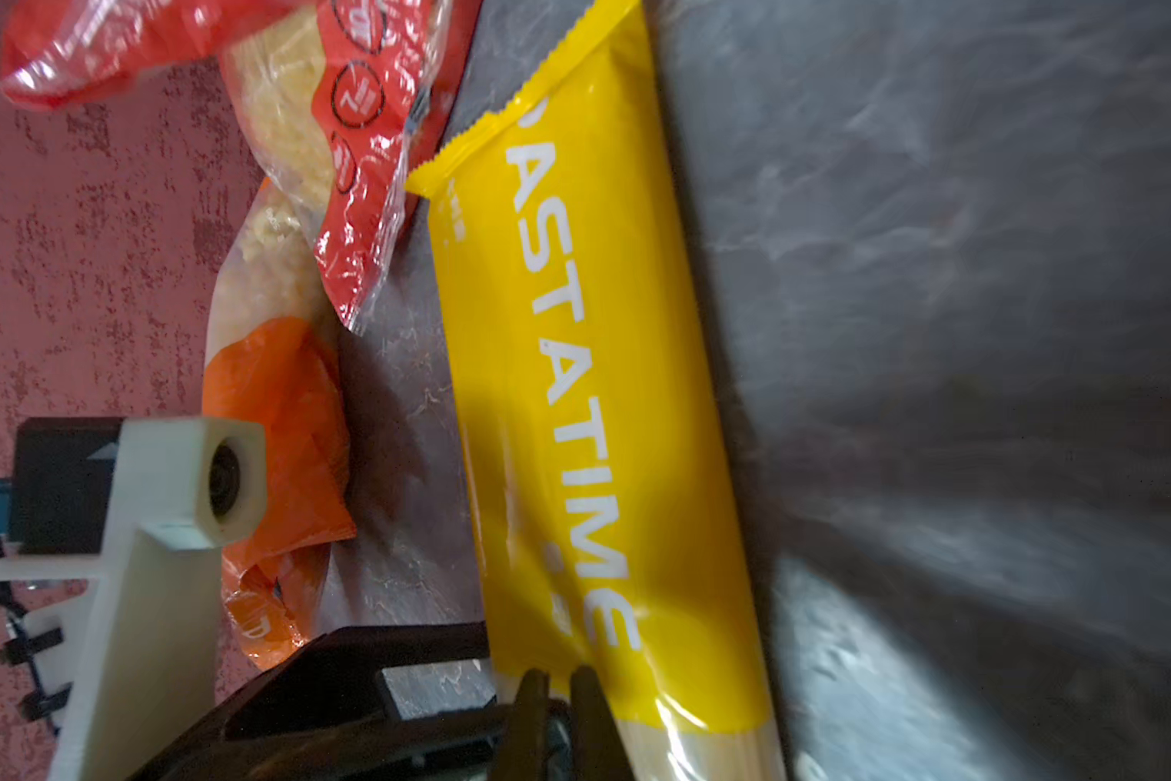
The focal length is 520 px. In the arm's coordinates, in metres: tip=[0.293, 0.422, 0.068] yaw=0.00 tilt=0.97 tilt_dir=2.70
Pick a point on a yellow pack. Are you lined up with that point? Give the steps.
Yellow pack: pixel (583, 389)
Going straight down, the gripper lands at: (641, 651)
Error right in the picture ≈ -0.018 m
Error up in the picture ≈ 0.050 m
Picture right, in the arm's axes = (cos(yaw), sin(yaw)) = (cos(0.00), sin(0.00)) = (1.000, 0.000)
Picture up, in the arm's axes = (-sin(yaw), cos(yaw)) = (0.000, 1.000)
Move = error right · picture right + error up · picture up = -0.018 · (1.000, 0.000) + 0.050 · (0.000, 1.000) = (-0.018, 0.050) m
Target = tip + move = (0.293, 0.422) + (-0.018, 0.050) = (0.275, 0.472) m
Distance to move = √((-0.018)² + 0.050²) = 0.053 m
Lined up (within 0.02 m)? 0.053 ≥ 0.02, so no
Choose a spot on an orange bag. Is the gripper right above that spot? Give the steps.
Orange bag: pixel (270, 325)
Going straight down, the gripper lands at: (641, 651)
Error right in the picture ≈ -0.257 m
Error up in the picture ≈ 0.070 m
Picture right, in the arm's axes = (cos(yaw), sin(yaw)) = (cos(0.00), sin(0.00)) = (1.000, 0.000)
Picture up, in the arm's axes = (-sin(yaw), cos(yaw)) = (0.000, 1.000)
Move = error right · picture right + error up · picture up = -0.257 · (1.000, 0.000) + 0.070 · (0.000, 1.000) = (-0.257, 0.070) m
Target = tip + move = (0.293, 0.422) + (-0.257, 0.070) = (0.036, 0.492) m
Distance to move = √((-0.257)² + 0.070²) = 0.266 m
Lined up (within 0.02 m)? 0.266 ≥ 0.02, so no
